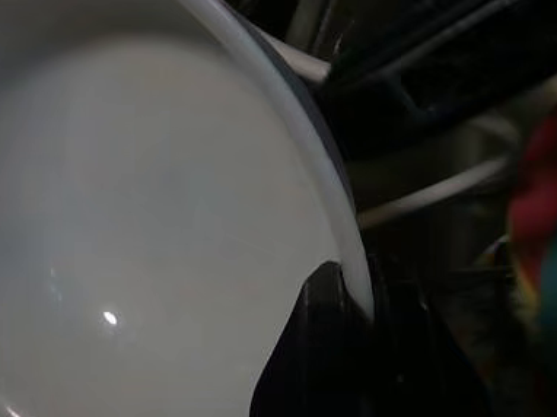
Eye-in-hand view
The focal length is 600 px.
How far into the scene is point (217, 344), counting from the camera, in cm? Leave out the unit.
15.4
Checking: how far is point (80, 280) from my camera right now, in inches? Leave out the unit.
6.6
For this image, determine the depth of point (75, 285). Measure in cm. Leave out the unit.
16.7
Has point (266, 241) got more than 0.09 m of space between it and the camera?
yes
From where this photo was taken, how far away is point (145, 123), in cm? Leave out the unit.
13.6
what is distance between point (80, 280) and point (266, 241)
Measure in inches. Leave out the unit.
2.5
